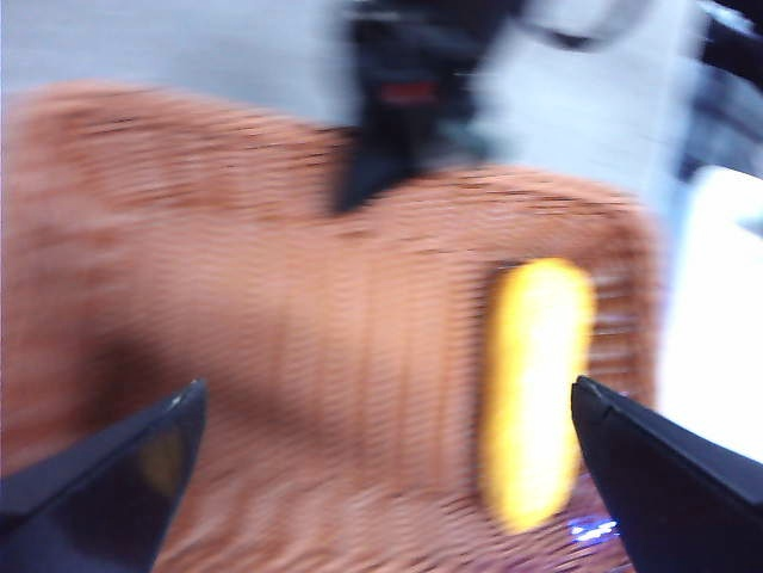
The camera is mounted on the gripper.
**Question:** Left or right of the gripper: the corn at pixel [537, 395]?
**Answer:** I'd say right.

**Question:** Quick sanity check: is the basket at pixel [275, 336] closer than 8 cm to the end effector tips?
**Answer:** Nope.

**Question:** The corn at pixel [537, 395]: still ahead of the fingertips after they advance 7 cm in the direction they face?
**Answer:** Yep.

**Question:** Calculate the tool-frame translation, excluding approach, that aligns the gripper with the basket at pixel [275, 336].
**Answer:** Move the gripper 6.3 cm to the left and 5.7 cm down.

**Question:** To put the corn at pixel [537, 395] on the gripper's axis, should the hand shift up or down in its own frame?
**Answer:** In the gripper's frame, pointing straight at the corn at pixel [537, 395] requires the gripper to move down.

